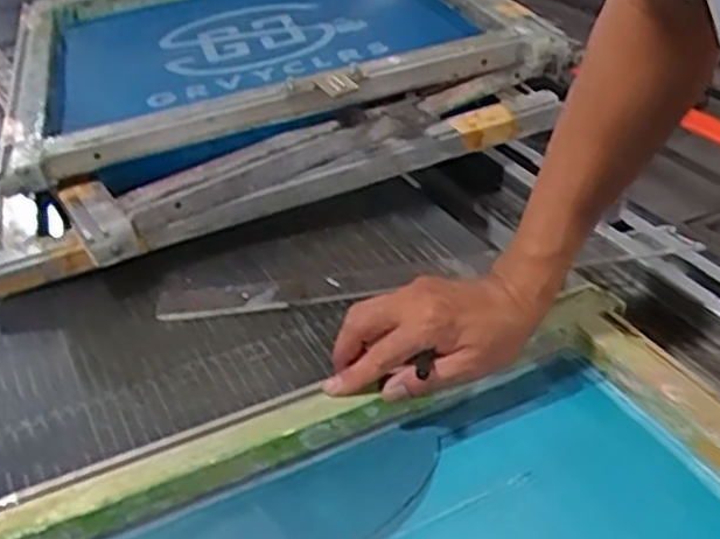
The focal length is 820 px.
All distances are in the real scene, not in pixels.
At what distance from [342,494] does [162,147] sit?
398 millimetres

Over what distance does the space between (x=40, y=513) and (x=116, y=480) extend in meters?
0.047

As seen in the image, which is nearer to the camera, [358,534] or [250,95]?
[358,534]

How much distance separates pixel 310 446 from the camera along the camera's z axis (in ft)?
1.834

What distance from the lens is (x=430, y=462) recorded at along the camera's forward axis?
21.57 inches

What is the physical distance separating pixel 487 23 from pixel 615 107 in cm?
35.1

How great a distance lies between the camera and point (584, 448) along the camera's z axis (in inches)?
21.72

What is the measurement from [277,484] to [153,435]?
10.3 centimetres

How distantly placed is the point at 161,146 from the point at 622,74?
0.435m

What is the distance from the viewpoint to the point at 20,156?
0.731 m

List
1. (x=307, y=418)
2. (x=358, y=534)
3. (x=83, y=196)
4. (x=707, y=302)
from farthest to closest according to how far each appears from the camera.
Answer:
(x=83, y=196)
(x=707, y=302)
(x=307, y=418)
(x=358, y=534)

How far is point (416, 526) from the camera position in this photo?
0.508 metres

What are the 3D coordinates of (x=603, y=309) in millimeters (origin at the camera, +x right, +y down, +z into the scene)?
(193, 32, 638)

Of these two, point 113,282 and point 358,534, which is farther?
point 113,282

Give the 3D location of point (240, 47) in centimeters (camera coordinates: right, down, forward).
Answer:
(-13.1, -24.5, 92.5)

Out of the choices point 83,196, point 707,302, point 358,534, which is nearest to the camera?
point 358,534

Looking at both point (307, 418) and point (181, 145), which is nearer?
point (307, 418)

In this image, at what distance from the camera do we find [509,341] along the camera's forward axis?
22.72 inches

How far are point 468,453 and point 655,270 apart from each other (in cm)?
23.9

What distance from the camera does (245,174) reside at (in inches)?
29.27

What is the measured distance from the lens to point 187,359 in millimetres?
650

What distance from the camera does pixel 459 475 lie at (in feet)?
1.764

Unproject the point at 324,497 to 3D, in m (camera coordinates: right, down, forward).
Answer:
(-0.023, 0.149, 0.534)
